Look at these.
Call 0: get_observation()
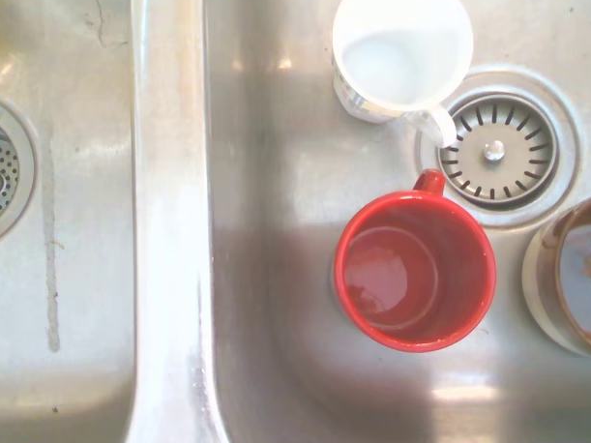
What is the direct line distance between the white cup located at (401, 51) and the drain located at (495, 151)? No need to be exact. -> 10 cm.
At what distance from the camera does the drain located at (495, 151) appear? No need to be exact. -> 43 cm.
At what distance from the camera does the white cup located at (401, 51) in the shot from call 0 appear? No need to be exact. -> 42 cm.
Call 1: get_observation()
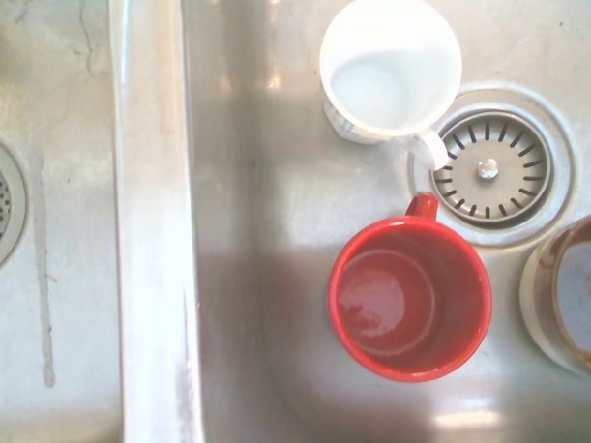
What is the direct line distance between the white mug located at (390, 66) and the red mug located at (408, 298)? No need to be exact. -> 17 cm.
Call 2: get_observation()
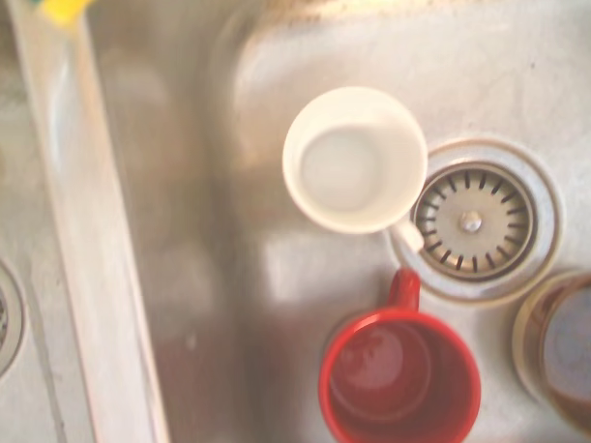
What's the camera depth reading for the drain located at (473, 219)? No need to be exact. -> 43 cm.
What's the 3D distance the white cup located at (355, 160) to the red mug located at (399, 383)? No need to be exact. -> 17 cm.
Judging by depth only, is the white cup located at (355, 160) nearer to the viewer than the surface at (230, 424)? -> No.
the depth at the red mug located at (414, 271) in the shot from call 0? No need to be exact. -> 42 cm.
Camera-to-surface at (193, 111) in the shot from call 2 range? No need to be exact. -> 39 cm.
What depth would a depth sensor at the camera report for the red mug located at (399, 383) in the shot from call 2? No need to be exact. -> 42 cm.
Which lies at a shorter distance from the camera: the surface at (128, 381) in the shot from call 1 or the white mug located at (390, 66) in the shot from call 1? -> The surface at (128, 381) in the shot from call 1.
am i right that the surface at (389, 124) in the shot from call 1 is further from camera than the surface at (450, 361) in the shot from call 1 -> Yes.
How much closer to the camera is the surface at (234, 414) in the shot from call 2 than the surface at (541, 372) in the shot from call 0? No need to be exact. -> 7 cm.
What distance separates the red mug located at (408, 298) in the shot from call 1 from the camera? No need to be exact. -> 42 cm.
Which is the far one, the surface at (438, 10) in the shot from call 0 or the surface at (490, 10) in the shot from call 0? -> The surface at (490, 10) in the shot from call 0.
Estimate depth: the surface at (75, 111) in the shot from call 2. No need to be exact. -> 23 cm.
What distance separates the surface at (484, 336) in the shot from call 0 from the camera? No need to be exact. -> 42 cm.
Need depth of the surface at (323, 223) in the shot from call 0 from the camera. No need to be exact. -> 43 cm.
